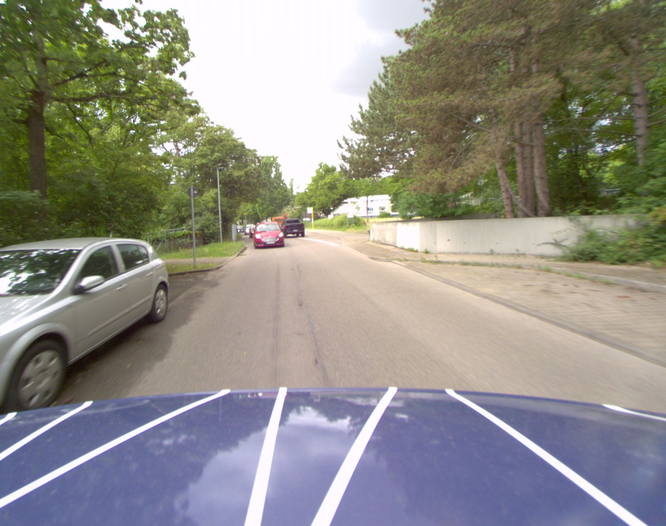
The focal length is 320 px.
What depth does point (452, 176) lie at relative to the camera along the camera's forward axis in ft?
32.7

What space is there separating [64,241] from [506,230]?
12.1 m

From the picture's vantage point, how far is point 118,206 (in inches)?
374

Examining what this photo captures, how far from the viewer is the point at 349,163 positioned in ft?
79.1

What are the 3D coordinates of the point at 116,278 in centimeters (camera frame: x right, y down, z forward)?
(-290, 23, 400)

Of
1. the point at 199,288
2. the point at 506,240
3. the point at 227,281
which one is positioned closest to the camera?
the point at 199,288

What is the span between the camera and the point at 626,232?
345 inches

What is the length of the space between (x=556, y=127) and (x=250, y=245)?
1871 centimetres

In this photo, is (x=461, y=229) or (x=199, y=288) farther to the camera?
(x=461, y=229)

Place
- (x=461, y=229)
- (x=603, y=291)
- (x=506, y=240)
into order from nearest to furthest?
(x=603, y=291)
(x=506, y=240)
(x=461, y=229)

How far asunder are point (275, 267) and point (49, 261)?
8.68m

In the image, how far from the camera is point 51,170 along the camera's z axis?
889cm

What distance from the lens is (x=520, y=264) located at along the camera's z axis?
9867 mm

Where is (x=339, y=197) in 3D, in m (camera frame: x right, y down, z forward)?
(0.79, -11.18, 55.29)

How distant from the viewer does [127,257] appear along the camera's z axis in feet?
14.2

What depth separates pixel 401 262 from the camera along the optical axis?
11.2 metres

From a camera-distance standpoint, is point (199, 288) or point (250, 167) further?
point (250, 167)

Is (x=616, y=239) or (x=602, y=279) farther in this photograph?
(x=616, y=239)

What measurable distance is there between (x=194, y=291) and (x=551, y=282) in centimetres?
837

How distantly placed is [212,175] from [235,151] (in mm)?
4141

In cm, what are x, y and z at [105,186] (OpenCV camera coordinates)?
(-613, -202, 774)

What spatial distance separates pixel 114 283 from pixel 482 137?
10.5 meters

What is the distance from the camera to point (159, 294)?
17.1 ft
